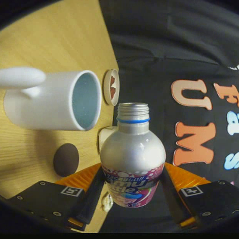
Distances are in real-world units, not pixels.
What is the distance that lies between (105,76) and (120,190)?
18.51 inches

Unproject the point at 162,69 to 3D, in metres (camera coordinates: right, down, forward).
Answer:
(0.290, -0.408, 0.786)

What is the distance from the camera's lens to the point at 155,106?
78.5 centimetres

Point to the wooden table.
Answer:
[33,41]

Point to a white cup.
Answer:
[48, 101]

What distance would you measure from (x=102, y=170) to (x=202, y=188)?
10.1cm

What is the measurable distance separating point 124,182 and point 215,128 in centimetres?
87.0

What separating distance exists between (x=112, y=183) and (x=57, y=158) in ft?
0.580

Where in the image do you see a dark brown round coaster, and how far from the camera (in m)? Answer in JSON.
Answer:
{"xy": [66, 159], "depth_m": 0.268}

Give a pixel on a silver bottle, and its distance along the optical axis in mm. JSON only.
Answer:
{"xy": [133, 149], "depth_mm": 100}

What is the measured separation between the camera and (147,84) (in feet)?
2.661

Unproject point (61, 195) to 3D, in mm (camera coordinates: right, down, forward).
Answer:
(-42, 60, 66)

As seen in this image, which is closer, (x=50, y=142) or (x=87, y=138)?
(x=50, y=142)

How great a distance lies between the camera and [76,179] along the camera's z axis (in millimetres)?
100

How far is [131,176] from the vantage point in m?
0.099

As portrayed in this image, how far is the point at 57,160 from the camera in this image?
23.6cm

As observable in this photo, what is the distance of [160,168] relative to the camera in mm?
107

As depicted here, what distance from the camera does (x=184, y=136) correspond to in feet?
2.375

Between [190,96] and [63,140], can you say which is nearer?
[63,140]

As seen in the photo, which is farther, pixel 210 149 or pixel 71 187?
pixel 210 149

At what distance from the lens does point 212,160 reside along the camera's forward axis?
0.658 metres
